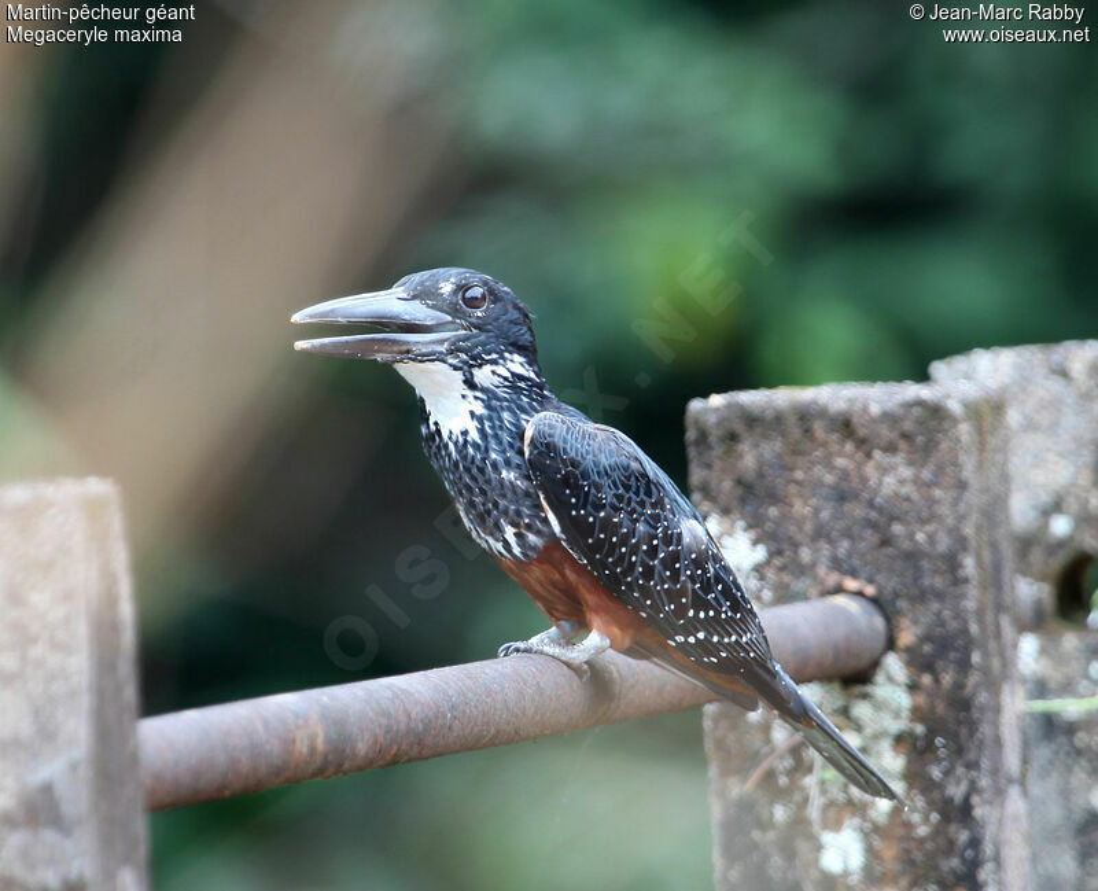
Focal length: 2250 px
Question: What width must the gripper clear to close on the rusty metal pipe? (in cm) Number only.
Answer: 4

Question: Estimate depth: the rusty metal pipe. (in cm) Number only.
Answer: 122

